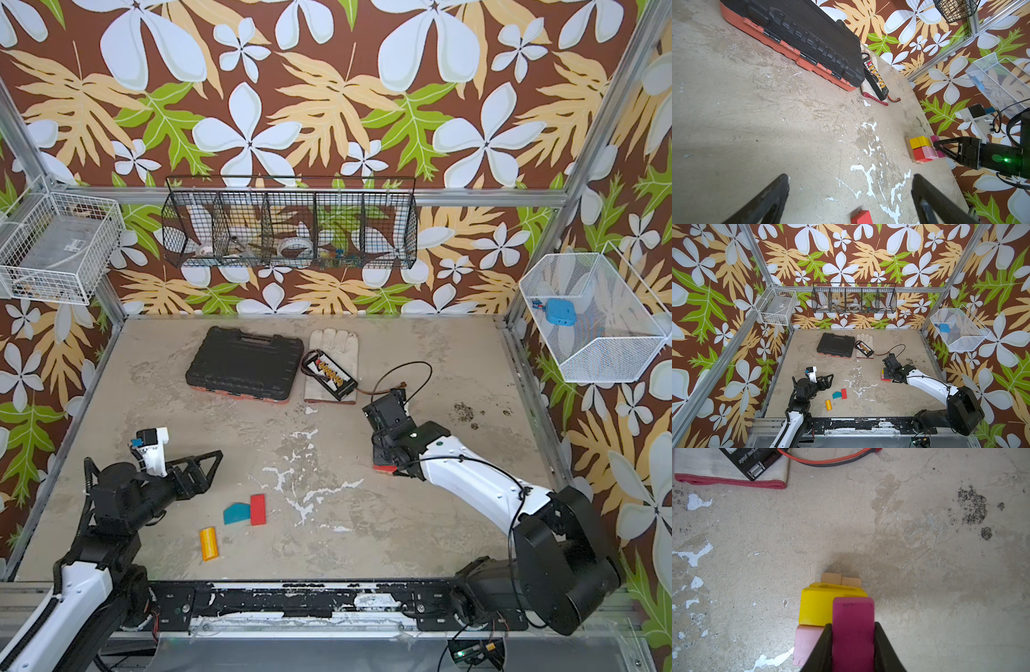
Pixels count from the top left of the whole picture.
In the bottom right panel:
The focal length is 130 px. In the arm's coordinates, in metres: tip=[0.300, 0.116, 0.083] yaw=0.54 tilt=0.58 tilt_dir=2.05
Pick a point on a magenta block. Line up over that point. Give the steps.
Magenta block: pixel (853, 612)
Spot straight below the gripper: (849, 631)
Error right in the image ≈ 0.003 m
Error up in the image ≈ 0.016 m
Image right, in the arm's axes = (cos(yaw), sin(yaw)) = (cos(0.54), sin(0.54)) = (0.858, 0.514)
Image up, in the arm's axes = (-sin(yaw), cos(yaw)) = (-0.514, 0.858)
Move = error right × image right + error up × image up = 0.003 × (0.858, 0.514) + 0.016 × (-0.514, 0.858) = (-0.006, 0.015) m
Target = tip + move = (0.300, 0.116) + (-0.006, 0.015) = (0.294, 0.131) m
Length of the move = √((-0.006)² + 0.015²) = 0.016 m
Lined up before moving (within 0.02 m)? 0.016 < 0.02, so yes
